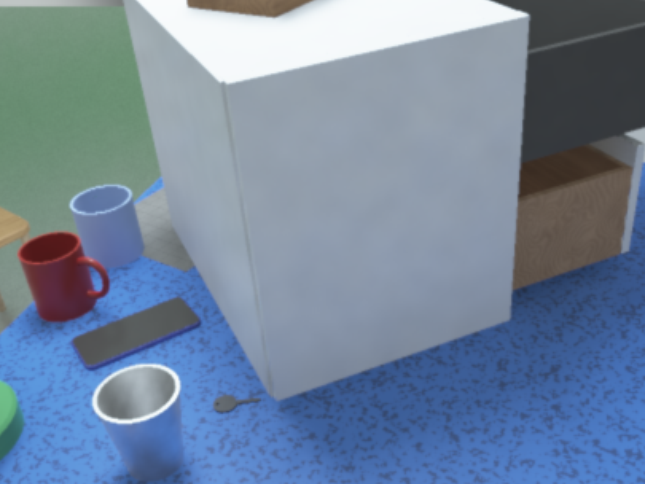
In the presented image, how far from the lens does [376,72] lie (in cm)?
72.3

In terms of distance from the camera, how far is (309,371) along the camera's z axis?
855 mm

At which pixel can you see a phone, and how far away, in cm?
[134,333], 97.1 cm

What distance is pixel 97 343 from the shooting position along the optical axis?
96.0 cm

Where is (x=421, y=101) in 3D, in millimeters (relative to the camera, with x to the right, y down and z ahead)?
(93, -132, 756)

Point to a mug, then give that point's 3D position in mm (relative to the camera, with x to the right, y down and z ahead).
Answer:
(109, 228), at (-294, -18, 1092)

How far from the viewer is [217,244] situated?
902 millimetres

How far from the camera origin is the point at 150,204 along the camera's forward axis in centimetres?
128.0

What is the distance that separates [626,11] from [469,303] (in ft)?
1.316

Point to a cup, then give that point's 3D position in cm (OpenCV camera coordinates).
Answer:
[150, 437], at (-16.1, 18.2, 73.0)

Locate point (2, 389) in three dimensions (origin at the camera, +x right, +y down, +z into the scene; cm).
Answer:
(-35.1, 16.1, 85.8)

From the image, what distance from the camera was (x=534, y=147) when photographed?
0.876 meters

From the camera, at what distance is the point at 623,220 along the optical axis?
98.8cm

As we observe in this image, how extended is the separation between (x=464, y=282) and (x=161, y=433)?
370 mm

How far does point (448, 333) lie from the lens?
0.914 m

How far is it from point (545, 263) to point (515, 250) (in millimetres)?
56
